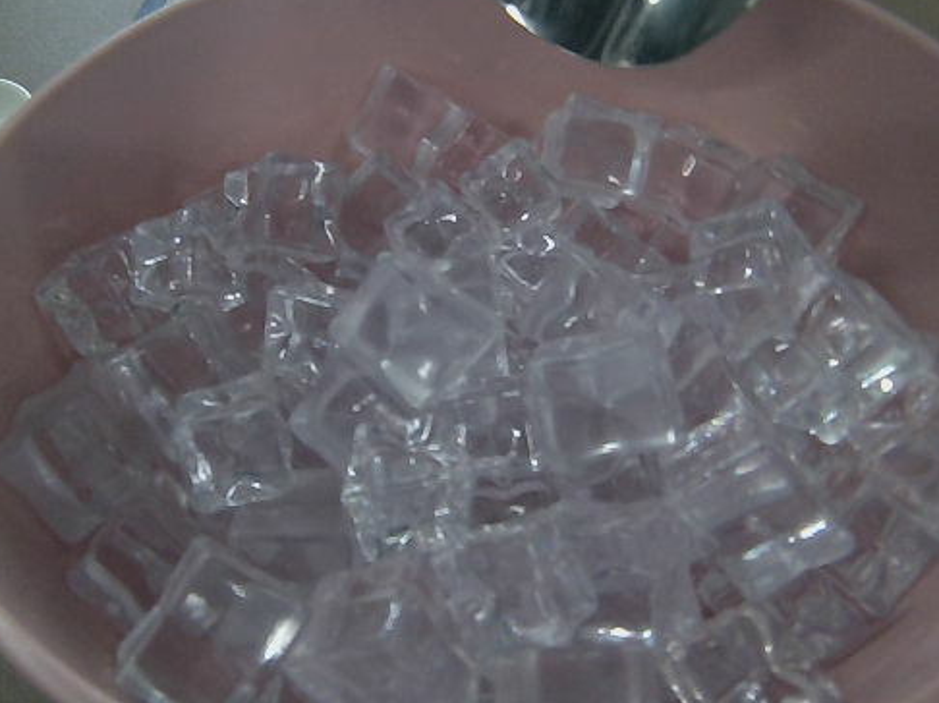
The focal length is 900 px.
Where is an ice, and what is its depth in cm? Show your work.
Position in the image: (198, 659)
Edges: (155, 608), (270, 676)
Apparent size = √((270 − 155)² + (676 − 608)²) = 134 px
Real size ≈ 2.1 cm
Distance = focal length × real size ÷ apparent size = 900 × 2.1 ÷ 134 = 14.1 cm
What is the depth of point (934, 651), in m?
0.12
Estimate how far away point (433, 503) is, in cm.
16.2
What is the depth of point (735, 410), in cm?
16.3
